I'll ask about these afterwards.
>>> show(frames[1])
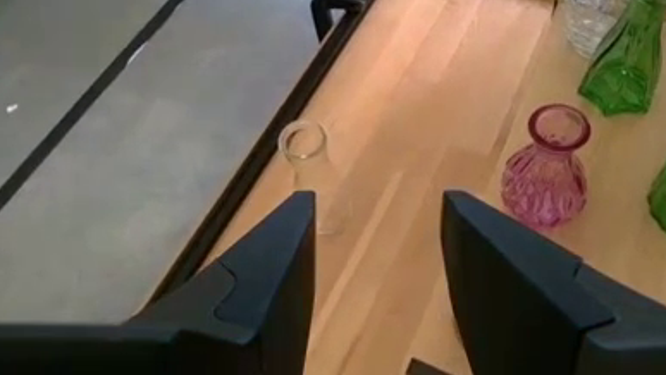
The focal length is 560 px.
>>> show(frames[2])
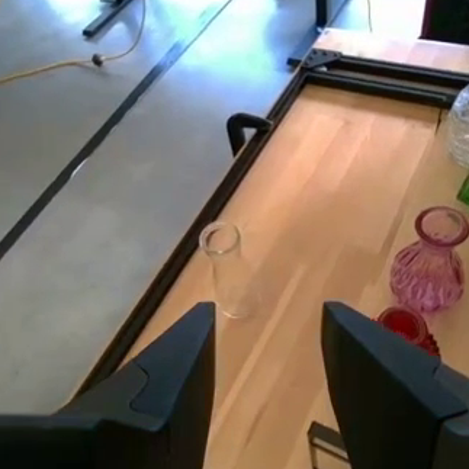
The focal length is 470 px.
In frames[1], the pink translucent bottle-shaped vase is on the right.
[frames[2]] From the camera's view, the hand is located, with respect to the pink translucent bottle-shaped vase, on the left.
